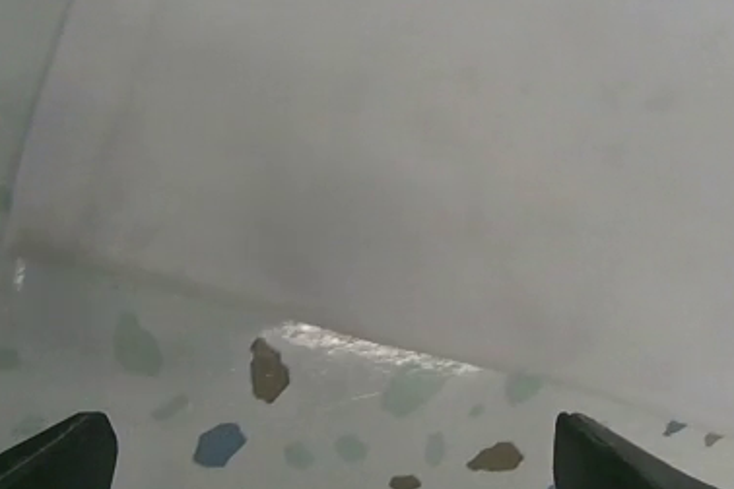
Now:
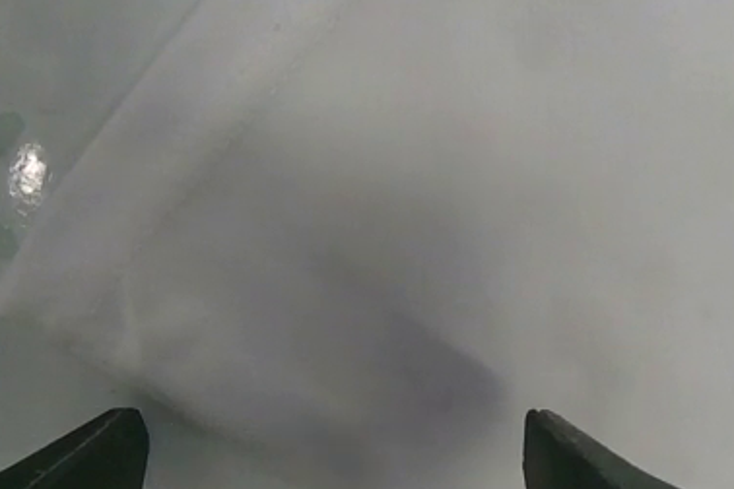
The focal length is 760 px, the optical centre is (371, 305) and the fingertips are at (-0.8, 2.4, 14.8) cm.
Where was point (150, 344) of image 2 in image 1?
[130, 237]
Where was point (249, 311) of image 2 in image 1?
[191, 190]
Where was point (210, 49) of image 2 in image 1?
[97, 10]
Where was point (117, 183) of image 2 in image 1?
[66, 127]
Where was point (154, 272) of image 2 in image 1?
[115, 182]
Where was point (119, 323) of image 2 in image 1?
[104, 225]
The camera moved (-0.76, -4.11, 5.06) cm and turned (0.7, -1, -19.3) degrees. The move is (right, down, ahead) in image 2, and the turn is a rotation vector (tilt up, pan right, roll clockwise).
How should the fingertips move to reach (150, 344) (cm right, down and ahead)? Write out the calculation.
In image 1: (130, 237)
Lens distortion: small
With the camera's turn undone = (130, 237) rotated by (-0.7, 1, 19.3) degrees = (179, 173)
Shift in y = 173 - 344 = -171 px
Pixels from centre = 173 - 305 = -132 px
Depth = (focal length * move down - pixels from centre * move ahead) / shift = (760 * (-4.11) - (-132) * 5.06) / (-171) = (-3123.6 - (-667.92)) / (-171) = -2455.68 / (-171) = 14.4 cm
Right of the camera = (x - centre x) * depth / focal length = (150 - 371) * 14.4 / 760 = -4.2 cm
Down from the camera = (y - centre y) * depth / focal length = (344 - 305) * 14.4 / 760 = 0.7 cm
Offset = (right, down, depth) - fingertips = (-4.2, 0.7, 14.4) - (-0.8, 2.4, 14.8) = (-3.4, -1.7, -0.4) cm
Would closing now pinch that exact spot? maybe
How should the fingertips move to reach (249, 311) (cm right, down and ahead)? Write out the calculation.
In image 1: (191, 190)
Lens distortion: small
With the camera's turn undone = (191, 190) rotated by (-0.7, 1, 19.3) degrees = (251, 149)
Shift in y = 149 - 311 = -162 px
Pixels from centre = 149 - 305 = -156 px
Depth = (focal length * move down - pixels from centre * move ahead) / shift = (760 * (-4.11) - (-156) * 5.06) / (-162) = (-3123.6 - (-789.36)) / (-162) = -2334.24 / (-162) = 14.4 cm
Right of the camera = (x - centre x) * depth / focal length = (249 - 371) * 14.4 / 760 = -2.3 cm
Down from the camera = (y - centre y) * depth / focal length = (311 - 305) * 14.4 / 760 = 0.1 cm
Offset = (right, down, depth) - fingertips = (-2.3, 0.1, 14.4) - (-0.8, 2.4, 14.8) = (-1.5, -2.3, -0.4) cm
Would closing now pinch that exact spot? no
